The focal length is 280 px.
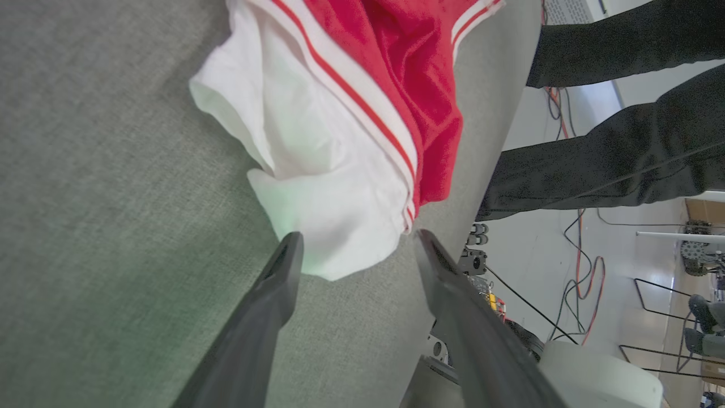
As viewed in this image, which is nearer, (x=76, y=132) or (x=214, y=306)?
(x=76, y=132)

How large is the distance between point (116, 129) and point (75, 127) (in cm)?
1.3

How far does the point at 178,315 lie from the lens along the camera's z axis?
0.117 m

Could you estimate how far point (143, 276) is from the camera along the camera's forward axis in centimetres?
11.0

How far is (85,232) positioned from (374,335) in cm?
16.9

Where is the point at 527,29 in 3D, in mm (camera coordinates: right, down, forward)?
(209, -211, 340)

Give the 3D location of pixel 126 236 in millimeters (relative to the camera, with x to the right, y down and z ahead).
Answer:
(-92, 15, 107)

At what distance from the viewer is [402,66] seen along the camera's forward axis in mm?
163

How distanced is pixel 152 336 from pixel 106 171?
0.069 meters

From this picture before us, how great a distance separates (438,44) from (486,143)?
14.8 cm

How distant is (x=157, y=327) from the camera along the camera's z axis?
4.45 inches

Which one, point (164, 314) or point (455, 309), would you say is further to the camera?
point (164, 314)

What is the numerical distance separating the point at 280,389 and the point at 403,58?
0.653ft

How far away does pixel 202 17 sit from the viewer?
0.122 meters

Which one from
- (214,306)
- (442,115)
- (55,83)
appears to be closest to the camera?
(55,83)

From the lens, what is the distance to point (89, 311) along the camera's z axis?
100mm

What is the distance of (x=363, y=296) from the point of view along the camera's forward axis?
0.604 ft

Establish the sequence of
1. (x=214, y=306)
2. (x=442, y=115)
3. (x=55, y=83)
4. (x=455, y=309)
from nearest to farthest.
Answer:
(x=455, y=309) → (x=55, y=83) → (x=214, y=306) → (x=442, y=115)

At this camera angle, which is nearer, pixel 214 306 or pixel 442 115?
pixel 214 306

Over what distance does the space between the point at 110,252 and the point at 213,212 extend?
0.129 feet

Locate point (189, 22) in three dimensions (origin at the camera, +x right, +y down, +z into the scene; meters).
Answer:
(-0.075, -0.076, 0.119)

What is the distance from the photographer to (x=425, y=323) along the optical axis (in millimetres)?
232

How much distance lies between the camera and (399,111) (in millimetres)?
136
